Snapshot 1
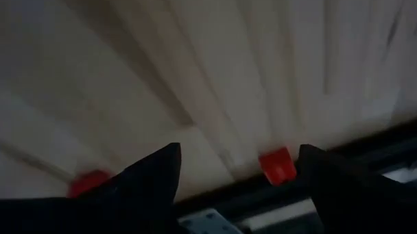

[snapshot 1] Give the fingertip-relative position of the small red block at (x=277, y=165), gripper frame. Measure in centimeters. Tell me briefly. Roughly 4.8 centimeters to the right, 7.7 centimeters down and 10.4 centimeters forward.
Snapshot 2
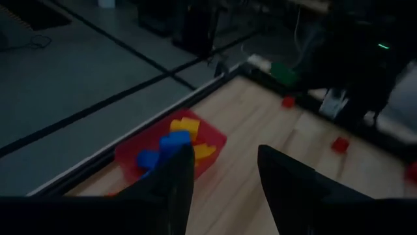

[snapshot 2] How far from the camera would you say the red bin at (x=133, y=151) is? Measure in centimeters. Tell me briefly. The camera is 39.7 centimeters from the red bin at (x=133, y=151).
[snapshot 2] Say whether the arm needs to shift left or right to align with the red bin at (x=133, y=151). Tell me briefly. Should be left.
